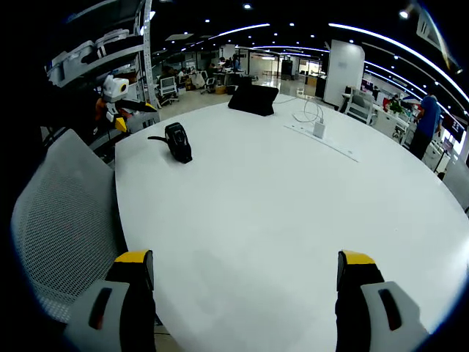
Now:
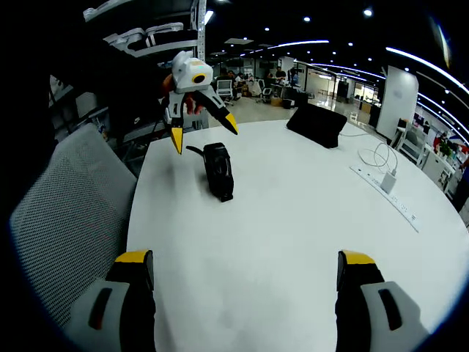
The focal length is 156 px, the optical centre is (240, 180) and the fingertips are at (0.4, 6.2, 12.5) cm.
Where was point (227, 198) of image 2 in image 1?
[188, 160]
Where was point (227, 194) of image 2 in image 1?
[188, 157]
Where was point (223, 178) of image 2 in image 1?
[183, 146]
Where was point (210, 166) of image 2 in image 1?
[172, 139]
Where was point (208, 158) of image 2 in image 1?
[169, 135]
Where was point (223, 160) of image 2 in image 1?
[181, 132]
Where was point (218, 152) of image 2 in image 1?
[176, 127]
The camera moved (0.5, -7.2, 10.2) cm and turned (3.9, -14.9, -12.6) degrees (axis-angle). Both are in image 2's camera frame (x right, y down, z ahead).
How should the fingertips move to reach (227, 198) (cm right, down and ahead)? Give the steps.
Match in image 1: (188, 160)
Lens distortion: small
Without the rotation = (188, 160) rotated by (-3.9, 14.9, 12.6) degrees = (234, 165)
Parallax in y = 165 - 198 = -33 px
Pixels from centre = 165 - 180 = -15 px
Depth = (focal length * move down - pixels from centre * move ahead) / parallax = (156 * (-7.2) - (-15) * 10.2) / (-33) = (-1123.2 - (-153)) / (-33) = -970.2 / (-33) = 29.4 cm
Right of the camera = (x - centre x) * depth / focal length = (227 - 240) * 29.4 / 156 = -2.4 cm
Down from the camera = (y - centre y) * depth / focal length = (198 - 180) * 29.4 / 156 = 3.4 cm
From the fingertips = (right, down, depth) - fingertips = (-2.4, 3.4, 29.4) - (0.4, 6.2, 12.5) = (-2.8, -2.8, 16.9) cm
If I closed now, would that point be between the fingertips? no
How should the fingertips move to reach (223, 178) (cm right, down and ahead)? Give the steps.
Match in image 1: (183, 146)
Lens distortion: too large to triangulate
Depth: about 27.2 cm
Right of the camera = (x - centre x) * depth / focal length = (223 - 240) * 27.2 / 156 = -3.0 cm
Down from the camera = (y - centre y) * depth / focal length = (178 - 180) * 27.2 / 156 = -0.3 cm
From the fingertips = (right, down, depth) - fingertips = (-3.0, -0.3, 27.2) - (0.4, 6.2, 12.5) = (-3.4, -6.5, 14.7) cm
If I closed now, would that point be between the fingertips? no
